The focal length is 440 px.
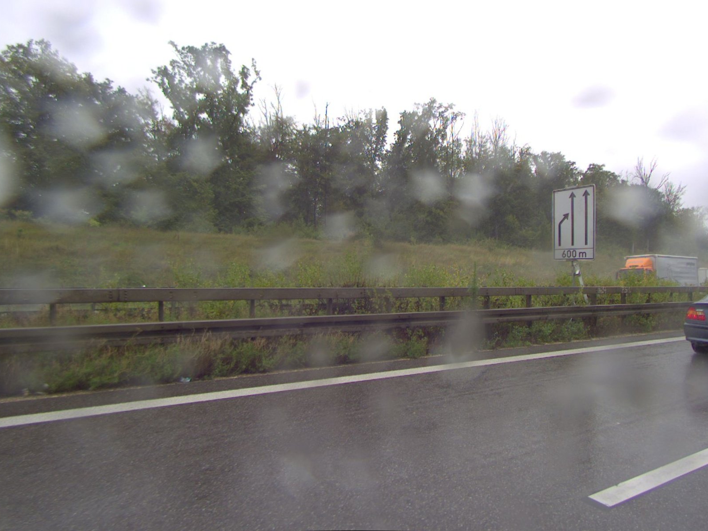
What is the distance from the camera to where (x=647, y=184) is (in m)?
11.3

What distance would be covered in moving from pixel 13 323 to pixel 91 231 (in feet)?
97.0

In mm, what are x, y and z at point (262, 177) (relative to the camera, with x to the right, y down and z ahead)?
(-12719, -11790, 60775)

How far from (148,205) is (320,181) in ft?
83.7

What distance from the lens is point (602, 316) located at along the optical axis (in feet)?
39.0

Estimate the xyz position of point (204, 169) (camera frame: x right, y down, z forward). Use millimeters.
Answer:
(-16733, -10241, 48860)

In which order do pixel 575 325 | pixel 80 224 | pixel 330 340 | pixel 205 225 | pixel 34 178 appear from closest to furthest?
1. pixel 330 340
2. pixel 575 325
3. pixel 80 224
4. pixel 205 225
5. pixel 34 178

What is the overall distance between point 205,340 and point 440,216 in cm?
5925

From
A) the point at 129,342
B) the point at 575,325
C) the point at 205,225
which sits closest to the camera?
the point at 129,342

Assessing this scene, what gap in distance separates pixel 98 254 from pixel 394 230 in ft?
126

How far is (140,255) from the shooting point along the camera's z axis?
99.1 feet

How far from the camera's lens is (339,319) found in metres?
7.57

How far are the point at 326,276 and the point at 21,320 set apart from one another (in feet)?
15.3

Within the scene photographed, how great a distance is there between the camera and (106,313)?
7539 millimetres

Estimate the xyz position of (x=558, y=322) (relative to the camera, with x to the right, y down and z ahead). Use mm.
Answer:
(4913, 1314, 10422)

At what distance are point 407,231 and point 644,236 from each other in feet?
163

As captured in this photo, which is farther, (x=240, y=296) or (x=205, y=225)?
(x=205, y=225)

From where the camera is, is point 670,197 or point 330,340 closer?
point 330,340

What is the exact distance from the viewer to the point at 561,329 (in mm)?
10169

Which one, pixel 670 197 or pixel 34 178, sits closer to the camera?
pixel 670 197

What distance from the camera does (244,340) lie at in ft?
21.7

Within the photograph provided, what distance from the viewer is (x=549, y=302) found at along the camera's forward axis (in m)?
10.2

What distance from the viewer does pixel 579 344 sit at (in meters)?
8.90
